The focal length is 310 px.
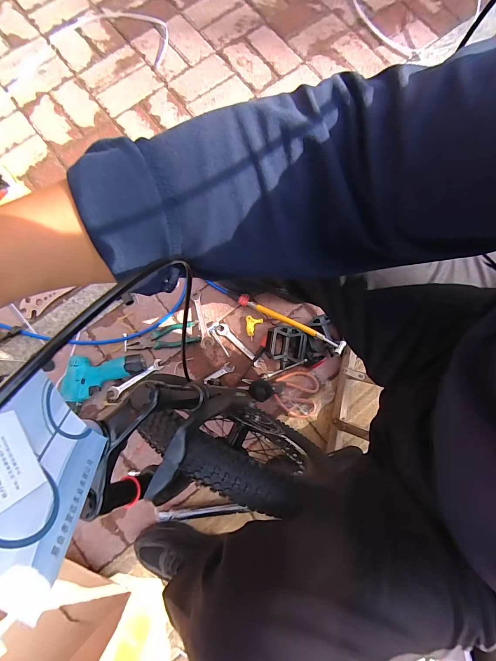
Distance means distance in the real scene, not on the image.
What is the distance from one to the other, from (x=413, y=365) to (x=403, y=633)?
27.2 cm

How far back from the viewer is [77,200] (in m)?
0.163

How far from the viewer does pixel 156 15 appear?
102.1 cm

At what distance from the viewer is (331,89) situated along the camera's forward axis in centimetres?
18.8

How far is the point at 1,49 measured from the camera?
1.029 m

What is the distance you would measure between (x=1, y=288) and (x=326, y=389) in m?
0.737

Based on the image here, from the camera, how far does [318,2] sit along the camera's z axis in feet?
3.293

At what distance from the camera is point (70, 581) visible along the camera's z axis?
685mm

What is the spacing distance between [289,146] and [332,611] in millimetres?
390

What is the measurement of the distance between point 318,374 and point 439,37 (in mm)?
1119

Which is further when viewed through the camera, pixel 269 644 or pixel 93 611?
pixel 93 611

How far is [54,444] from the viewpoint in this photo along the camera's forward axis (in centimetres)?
24.4

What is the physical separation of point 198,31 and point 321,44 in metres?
0.403

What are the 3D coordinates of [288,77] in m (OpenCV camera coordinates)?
(0.125, -0.779, 0.966)

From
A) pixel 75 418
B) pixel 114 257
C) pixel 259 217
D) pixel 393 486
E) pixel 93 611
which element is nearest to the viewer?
pixel 114 257

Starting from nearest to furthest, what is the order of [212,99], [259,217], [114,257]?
1. [114,257]
2. [259,217]
3. [212,99]

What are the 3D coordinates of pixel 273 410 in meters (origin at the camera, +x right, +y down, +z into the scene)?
(0.065, 0.201, 0.790)

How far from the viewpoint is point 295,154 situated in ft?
0.613

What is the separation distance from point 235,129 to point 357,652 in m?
0.438

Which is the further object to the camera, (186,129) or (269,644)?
(269,644)

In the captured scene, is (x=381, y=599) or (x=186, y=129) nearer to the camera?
(x=186, y=129)

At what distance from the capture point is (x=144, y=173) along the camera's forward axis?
174mm

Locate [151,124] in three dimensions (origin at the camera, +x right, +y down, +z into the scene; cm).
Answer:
(-29.4, -62.5, 95.0)
